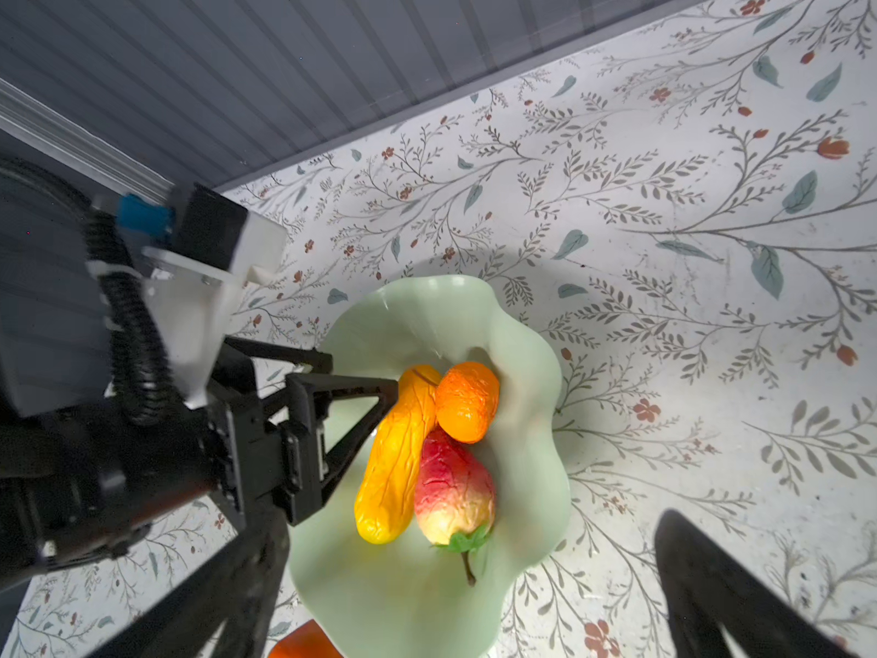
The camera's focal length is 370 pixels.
[INFO] distance, fingertips to the small orange at pixel (467,391): 0.147 m.
[INFO] gripper-frame vertical shift to the fruit bowl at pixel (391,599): 0.168 m down.
[INFO] end effector to the fruit bowl axial: 0.075 m.
[INFO] the fruit bowl left/right of gripper: Left.
